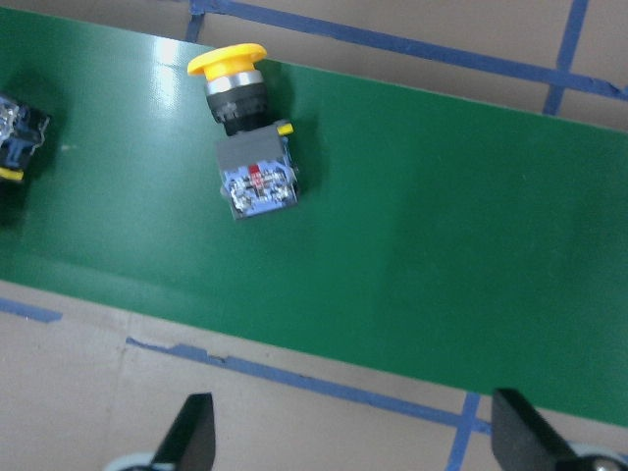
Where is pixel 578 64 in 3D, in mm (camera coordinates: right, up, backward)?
(170, 111, -295)

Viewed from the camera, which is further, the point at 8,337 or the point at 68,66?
the point at 8,337

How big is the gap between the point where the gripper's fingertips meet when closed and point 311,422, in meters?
0.195

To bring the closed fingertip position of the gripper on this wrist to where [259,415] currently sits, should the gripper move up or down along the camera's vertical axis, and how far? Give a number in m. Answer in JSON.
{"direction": "down", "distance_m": 0.076}

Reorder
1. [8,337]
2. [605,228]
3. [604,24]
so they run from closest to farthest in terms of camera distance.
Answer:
[605,228], [604,24], [8,337]

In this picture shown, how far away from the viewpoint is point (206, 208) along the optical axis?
9.88 inches

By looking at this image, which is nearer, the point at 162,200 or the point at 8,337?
the point at 162,200

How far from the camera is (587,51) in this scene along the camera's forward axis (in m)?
0.294

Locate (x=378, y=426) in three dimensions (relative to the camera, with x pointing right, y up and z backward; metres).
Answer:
(0.045, -0.140, -0.334)

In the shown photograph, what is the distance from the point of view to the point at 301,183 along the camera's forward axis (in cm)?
24.7

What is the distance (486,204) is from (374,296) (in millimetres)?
77

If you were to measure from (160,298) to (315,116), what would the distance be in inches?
5.20

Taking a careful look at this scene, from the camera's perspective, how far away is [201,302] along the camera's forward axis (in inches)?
10.01

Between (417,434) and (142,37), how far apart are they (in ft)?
1.030

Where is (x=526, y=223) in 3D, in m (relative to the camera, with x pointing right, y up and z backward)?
(0.111, 0.007, -0.240)

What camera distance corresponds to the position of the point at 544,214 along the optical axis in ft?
0.784

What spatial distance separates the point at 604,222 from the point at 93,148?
27.7cm

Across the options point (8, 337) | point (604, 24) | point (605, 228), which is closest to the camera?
point (605, 228)

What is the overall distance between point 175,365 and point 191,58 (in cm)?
21.8

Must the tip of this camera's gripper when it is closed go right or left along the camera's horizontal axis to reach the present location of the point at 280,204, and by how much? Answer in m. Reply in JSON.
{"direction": "left", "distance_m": 0.030}

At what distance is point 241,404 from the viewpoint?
13.36 inches

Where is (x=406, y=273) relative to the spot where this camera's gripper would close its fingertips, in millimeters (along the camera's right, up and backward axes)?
(37, 37, -86)

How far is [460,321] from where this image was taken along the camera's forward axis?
0.805ft

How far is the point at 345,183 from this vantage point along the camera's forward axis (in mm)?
245

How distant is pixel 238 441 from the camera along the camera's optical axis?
0.343 meters

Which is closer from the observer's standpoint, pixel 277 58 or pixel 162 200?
pixel 162 200

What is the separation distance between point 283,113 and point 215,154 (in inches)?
1.70
